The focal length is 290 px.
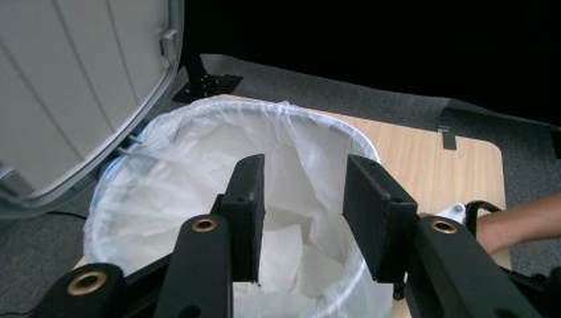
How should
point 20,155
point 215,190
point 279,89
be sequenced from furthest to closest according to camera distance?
1. point 279,89
2. point 215,190
3. point 20,155

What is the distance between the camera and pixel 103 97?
0.680 feet

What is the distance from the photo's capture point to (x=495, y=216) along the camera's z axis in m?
0.35

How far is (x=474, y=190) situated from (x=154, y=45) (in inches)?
19.42

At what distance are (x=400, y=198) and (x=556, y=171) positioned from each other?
5.201 ft

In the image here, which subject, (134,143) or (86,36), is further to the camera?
(134,143)

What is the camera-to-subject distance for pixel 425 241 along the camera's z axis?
2.61 inches

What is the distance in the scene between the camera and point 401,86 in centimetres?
129.1

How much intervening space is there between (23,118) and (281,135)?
19.2cm

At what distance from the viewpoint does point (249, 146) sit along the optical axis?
314mm

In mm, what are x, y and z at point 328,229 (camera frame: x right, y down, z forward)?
(55, 80, 326)

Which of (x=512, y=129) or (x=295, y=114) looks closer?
(x=295, y=114)

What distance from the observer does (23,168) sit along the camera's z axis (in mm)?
168

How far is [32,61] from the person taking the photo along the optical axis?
0.15 meters

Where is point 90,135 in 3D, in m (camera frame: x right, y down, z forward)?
(-0.140, -0.017, 0.210)

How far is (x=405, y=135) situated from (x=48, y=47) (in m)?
0.54

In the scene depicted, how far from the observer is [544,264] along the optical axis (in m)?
0.98
